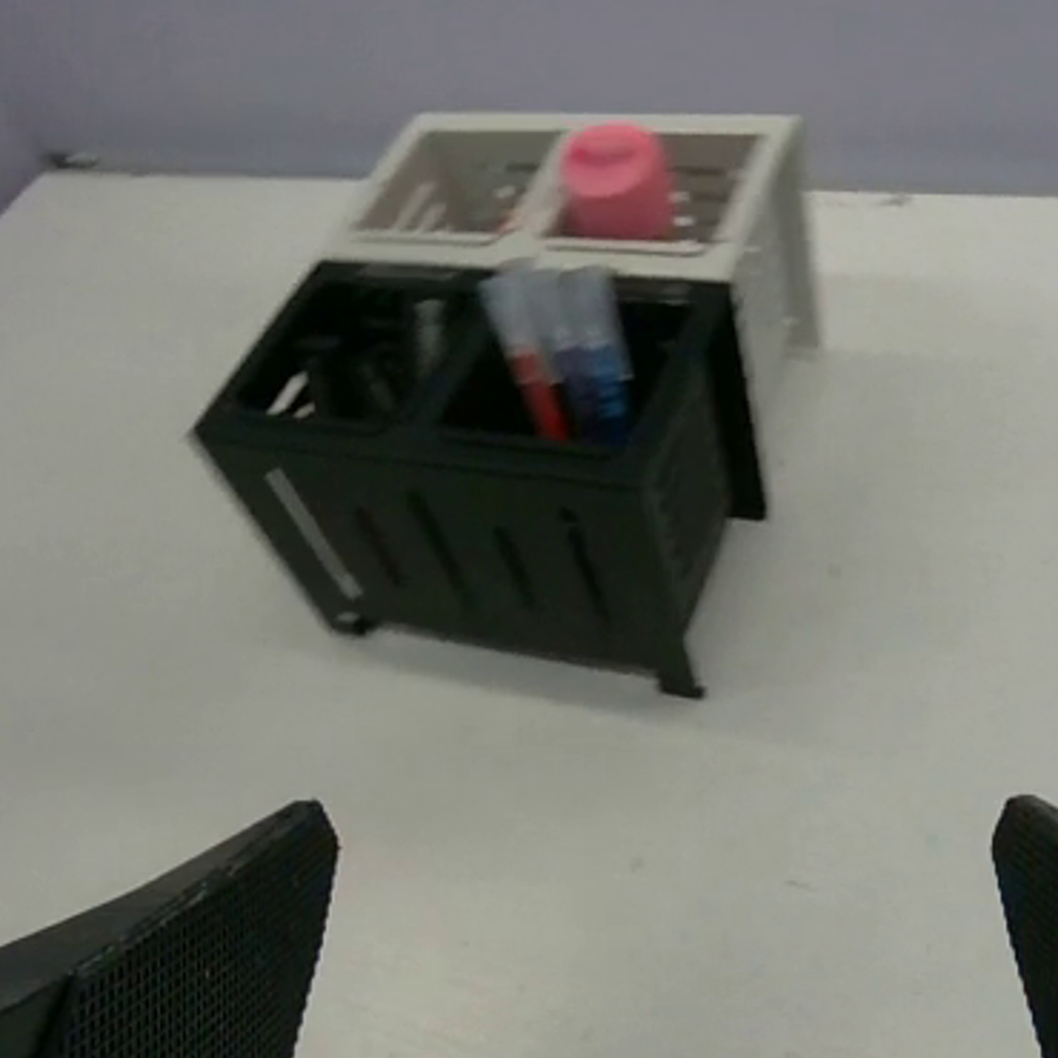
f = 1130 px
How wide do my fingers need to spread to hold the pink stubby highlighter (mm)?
45
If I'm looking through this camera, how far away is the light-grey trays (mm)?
447
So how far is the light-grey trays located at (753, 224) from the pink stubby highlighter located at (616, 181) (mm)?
57
